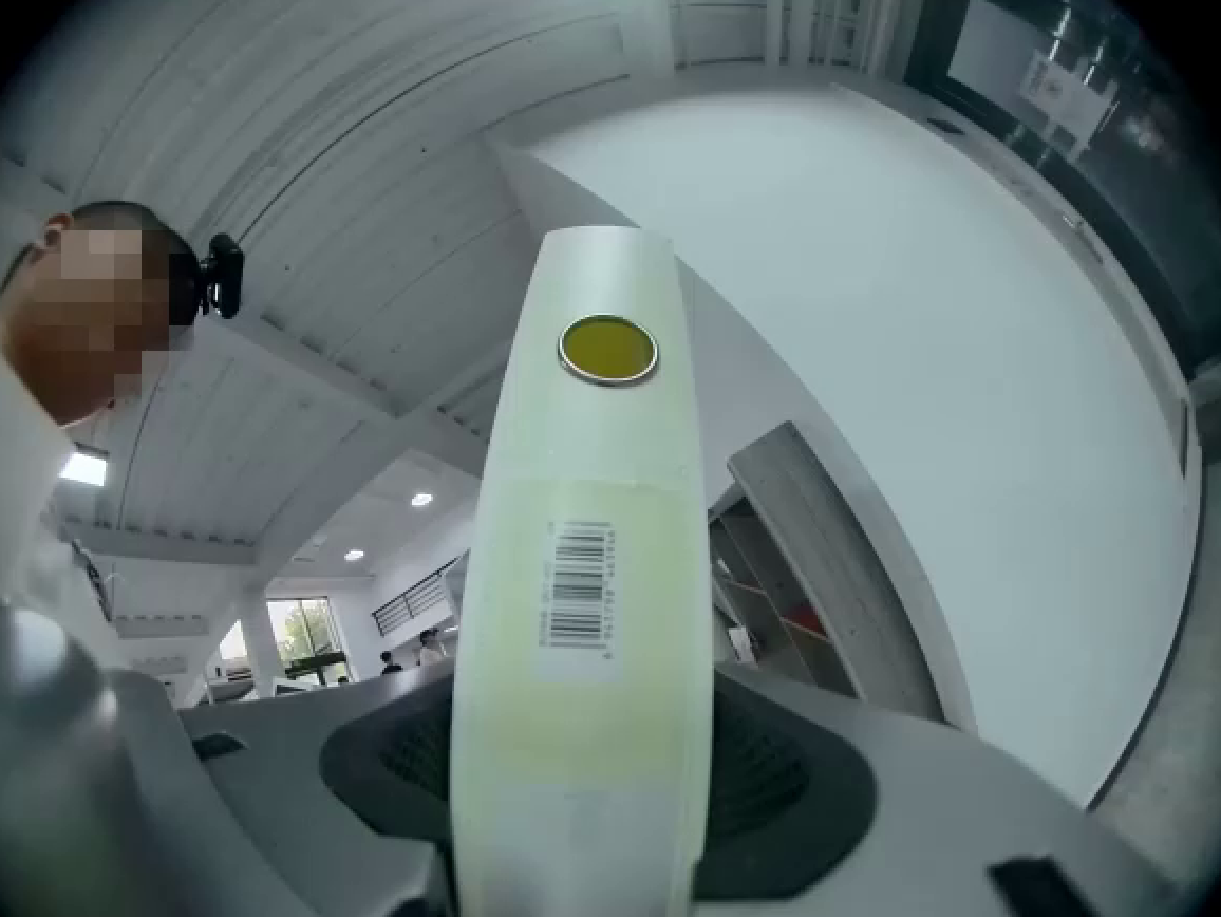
Width-wise, the round yellow sticker at 609,349 comes in at 3cm.
Ranking the barcode label at 579,584 and the shelf at 810,565 by depth, the farther comes out as the shelf.
